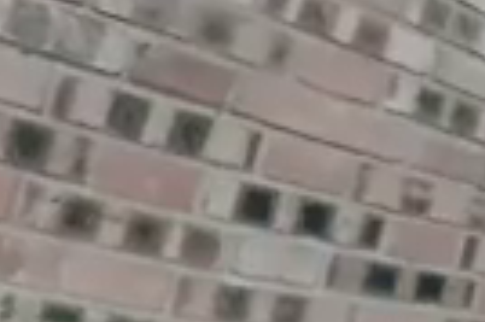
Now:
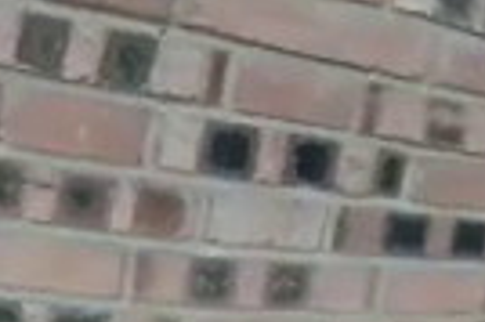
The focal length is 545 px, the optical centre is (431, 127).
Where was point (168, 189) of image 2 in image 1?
[209, 232]
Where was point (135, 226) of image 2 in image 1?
[181, 256]
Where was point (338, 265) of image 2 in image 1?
[327, 299]
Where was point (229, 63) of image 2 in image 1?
[262, 141]
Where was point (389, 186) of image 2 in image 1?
[370, 241]
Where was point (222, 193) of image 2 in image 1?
[248, 237]
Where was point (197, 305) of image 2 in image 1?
out of view
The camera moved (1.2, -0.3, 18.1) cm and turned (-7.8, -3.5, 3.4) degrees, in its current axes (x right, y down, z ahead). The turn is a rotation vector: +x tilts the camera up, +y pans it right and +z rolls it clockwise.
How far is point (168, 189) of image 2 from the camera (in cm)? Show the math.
Same point in image 1: (209, 232)
Lens distortion: too large to triangulate
Estimated depth ≈ 44.0 cm
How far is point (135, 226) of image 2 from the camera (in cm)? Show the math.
Same point in image 1: (181, 256)
Lens distortion: too large to triangulate
Estimated depth ≈ 43.0 cm
